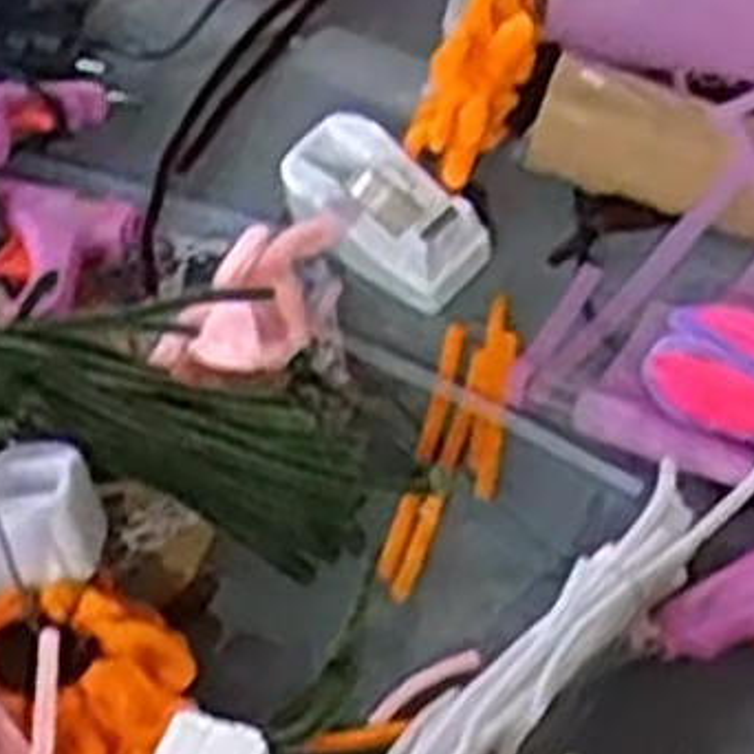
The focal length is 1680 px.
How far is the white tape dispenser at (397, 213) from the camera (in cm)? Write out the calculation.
Edges: (299, 139), (467, 285)
True size ≈ 10.8 cm
Size in the image = √((467 - 299)² + (285 - 139)²) = 223 px
Depth = focal length × true size / size in the image = 1680 × 10.8 / 223 = 81.4 cm
